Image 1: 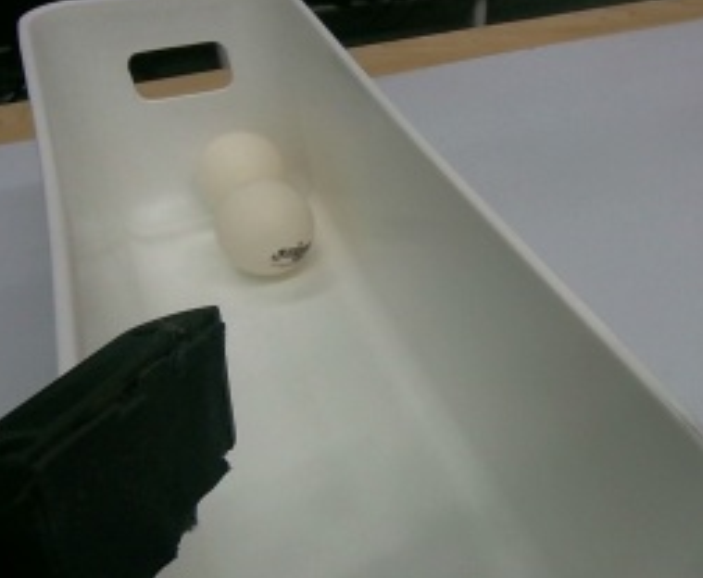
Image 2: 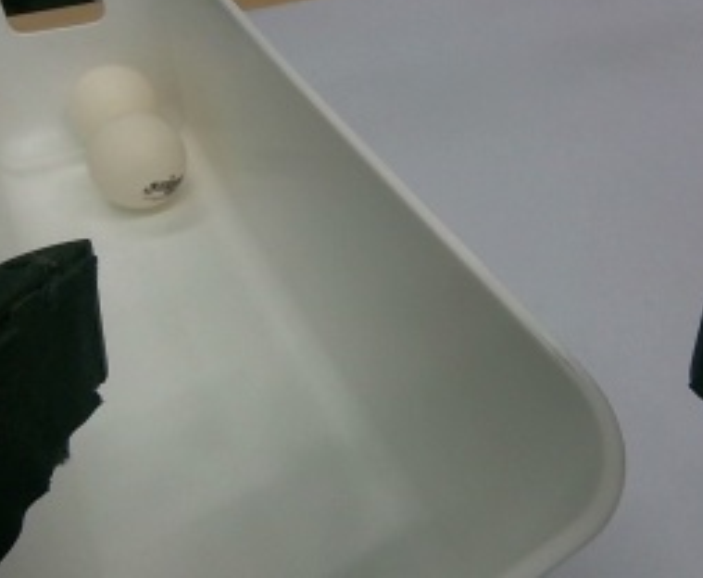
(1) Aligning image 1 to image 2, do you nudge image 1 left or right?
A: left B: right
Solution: A
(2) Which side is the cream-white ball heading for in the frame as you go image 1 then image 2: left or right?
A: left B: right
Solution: A
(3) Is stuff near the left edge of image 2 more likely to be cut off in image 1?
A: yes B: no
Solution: B
